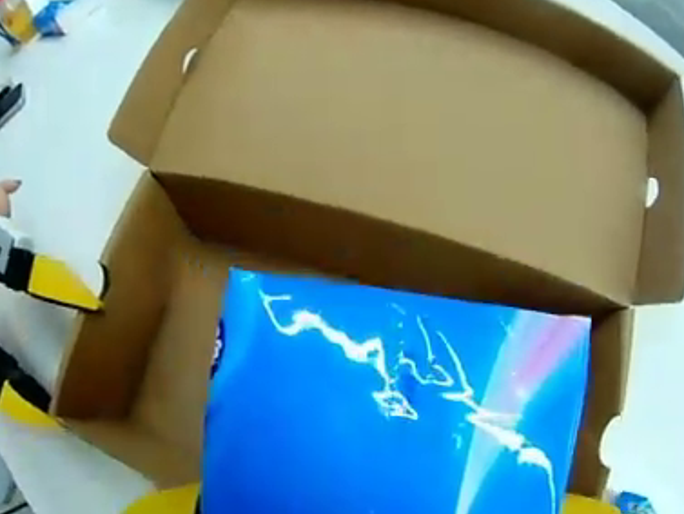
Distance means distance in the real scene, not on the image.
Judging from the image, how far is the spot at pixel (340, 42) from the spot at pixel (127, 82)? -> 31.5 centimeters
How far would I have to move to get from the spot at pixel (590, 491) to the spot at pixel (543, 327) in a straight line? -> 14.3 centimeters
Measure how far the spot at pixel (621, 91) and the spot at pixel (478, 51) are from each other. -> 10.5 centimeters
Compared with the spot at pixel (543, 327), is the spot at pixel (621, 91) closer to the camera? -> Nope
Depth reading at the spot at pixel (469, 284)? -> 21.4 centimeters
Give me the range from the camera to the spot at pixel (590, 491). -> 13.9 centimeters
